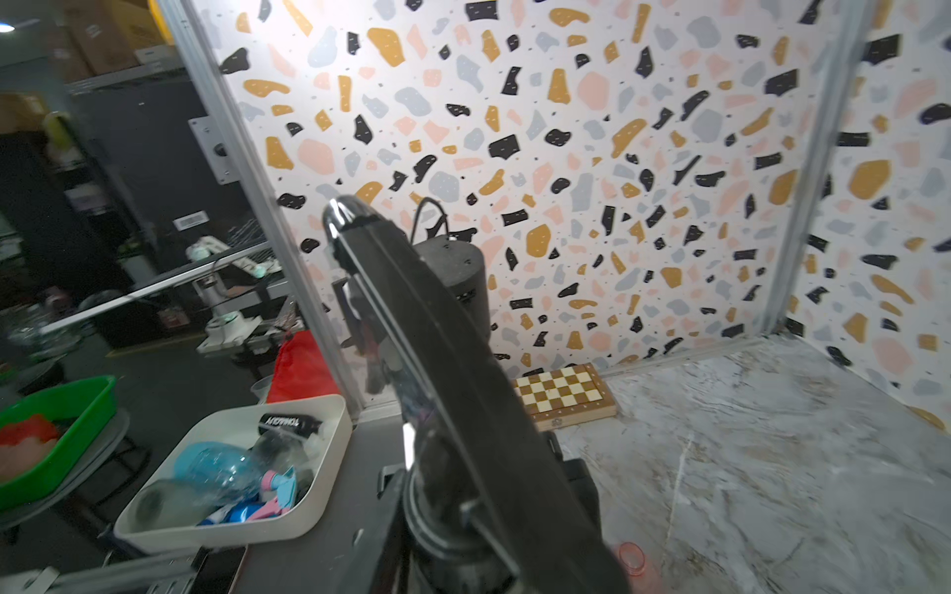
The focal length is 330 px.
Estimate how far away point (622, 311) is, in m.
0.77
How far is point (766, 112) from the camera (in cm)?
60.8
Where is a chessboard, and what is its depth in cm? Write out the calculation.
Pixel: (566, 397)
Opposite edges: (559, 369), (571, 424)
Size in pixels = √((571 − 559)² + (424 − 369)²) = 56 px
Real size ≈ 11.8 cm
Depth = focal length × real size ÷ size in pixels = 330 × 11.8 ÷ 56 = 69.5 cm
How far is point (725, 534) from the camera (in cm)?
46.7
